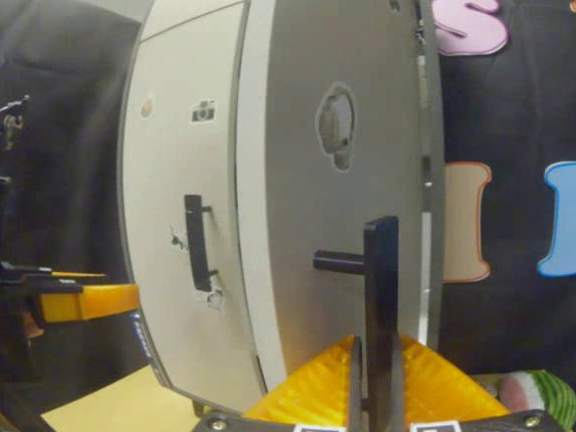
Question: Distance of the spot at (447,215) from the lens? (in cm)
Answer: 62.8 cm.

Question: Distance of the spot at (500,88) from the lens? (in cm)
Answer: 52.6 cm.

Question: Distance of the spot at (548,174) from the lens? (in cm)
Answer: 49.8 cm.

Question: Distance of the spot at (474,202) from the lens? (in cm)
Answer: 59.5 cm.

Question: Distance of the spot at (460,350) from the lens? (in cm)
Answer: 66.5 cm.

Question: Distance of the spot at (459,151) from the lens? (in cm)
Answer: 59.5 cm.

